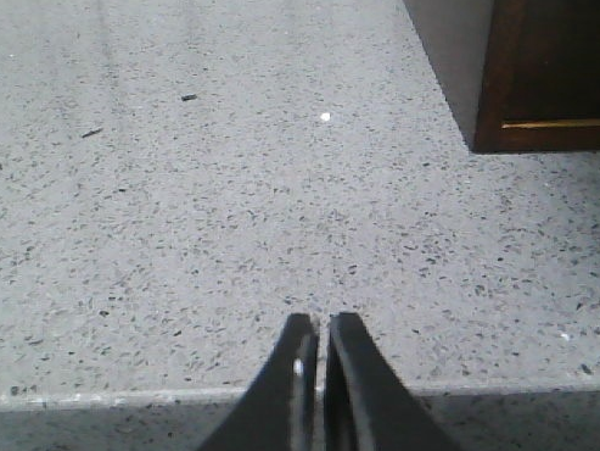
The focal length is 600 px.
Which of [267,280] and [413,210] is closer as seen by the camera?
[267,280]

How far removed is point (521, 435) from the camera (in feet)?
0.57

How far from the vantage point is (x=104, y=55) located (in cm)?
36.3

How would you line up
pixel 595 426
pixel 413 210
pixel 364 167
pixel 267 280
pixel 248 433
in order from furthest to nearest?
pixel 364 167
pixel 413 210
pixel 267 280
pixel 595 426
pixel 248 433

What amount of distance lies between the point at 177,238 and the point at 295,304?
0.06 m

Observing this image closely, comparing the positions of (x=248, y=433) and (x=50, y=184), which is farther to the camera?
(x=50, y=184)

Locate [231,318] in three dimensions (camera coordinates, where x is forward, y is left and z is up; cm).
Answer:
(19.1, 2.1, -2.9)

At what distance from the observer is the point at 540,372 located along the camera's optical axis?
169 mm

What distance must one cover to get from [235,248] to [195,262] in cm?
1.5

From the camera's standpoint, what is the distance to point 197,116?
0.30 meters

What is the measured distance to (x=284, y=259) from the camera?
211 mm

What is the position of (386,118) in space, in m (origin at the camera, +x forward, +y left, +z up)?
(0.287, -0.042, 0.052)

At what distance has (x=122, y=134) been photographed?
285 millimetres

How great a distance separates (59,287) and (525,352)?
149 millimetres

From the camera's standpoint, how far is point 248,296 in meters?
0.20

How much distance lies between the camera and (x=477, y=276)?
199 mm

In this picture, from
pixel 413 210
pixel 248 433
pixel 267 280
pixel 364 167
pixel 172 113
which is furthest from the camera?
pixel 172 113

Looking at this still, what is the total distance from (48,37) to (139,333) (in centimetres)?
27.9

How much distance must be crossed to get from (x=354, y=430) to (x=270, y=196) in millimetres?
168

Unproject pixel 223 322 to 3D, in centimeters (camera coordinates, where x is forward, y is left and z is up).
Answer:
(18.9, 2.4, -3.0)

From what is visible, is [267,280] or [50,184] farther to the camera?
[50,184]

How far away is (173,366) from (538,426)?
104 millimetres

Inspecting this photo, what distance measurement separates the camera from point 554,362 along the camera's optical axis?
0.17 metres
